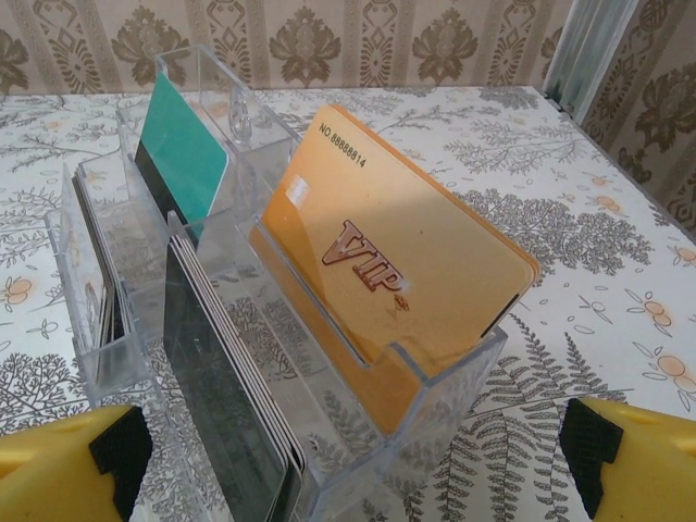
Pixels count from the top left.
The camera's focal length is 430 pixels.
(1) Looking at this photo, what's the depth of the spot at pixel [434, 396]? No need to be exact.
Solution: 10 centimetres
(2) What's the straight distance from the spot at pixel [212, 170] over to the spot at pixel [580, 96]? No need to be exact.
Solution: 45 centimetres
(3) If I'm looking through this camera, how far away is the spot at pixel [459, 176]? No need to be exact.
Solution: 31 centimetres
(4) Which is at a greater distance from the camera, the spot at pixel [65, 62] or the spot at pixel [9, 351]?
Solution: the spot at pixel [65, 62]
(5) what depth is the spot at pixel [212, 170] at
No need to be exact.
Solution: 15 centimetres
